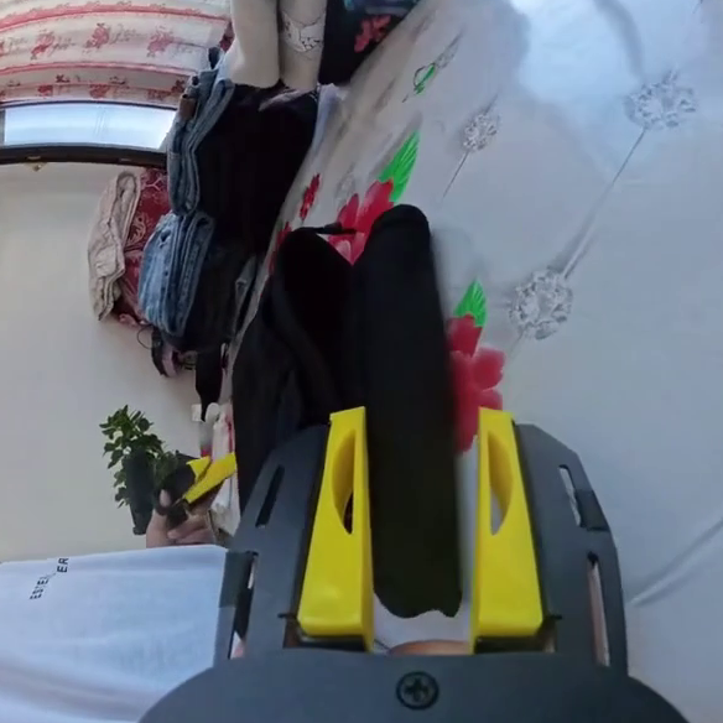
Straight-line distance, the surface at (461, 430) to the surface at (523, 563)? Use a full sentence. A straight line from the surface at (461, 430) to the surface at (523, 563) would be 109 millimeters long.
Which one's further back, the surface at (711, 399) or the surface at (461, 430)? Use a full sentence. Comparing how far the surface at (711, 399) and the surface at (461, 430) are from the camera, the farther is the surface at (461, 430).
Judging from the image, how far is the surface at (503, 581) from the surface at (711, 399)? Use a full sentence. Going straight from the surface at (503, 581) to the surface at (711, 399) covers 89 millimeters.
Is the gap between the camera and the surface at (503, 581) smaller than 20 millimeters? no
Say how far the surface at (326, 596) is from the surface at (291, 545). Use a full sentence. The actual distance between the surface at (326, 596) and the surface at (291, 545) is close to 15 millimeters.
What is the distance between the camera and the surface at (523, 563)? Use a full sentence. Seen from the camera, the surface at (523, 563) lies at a depth of 59 millimeters.
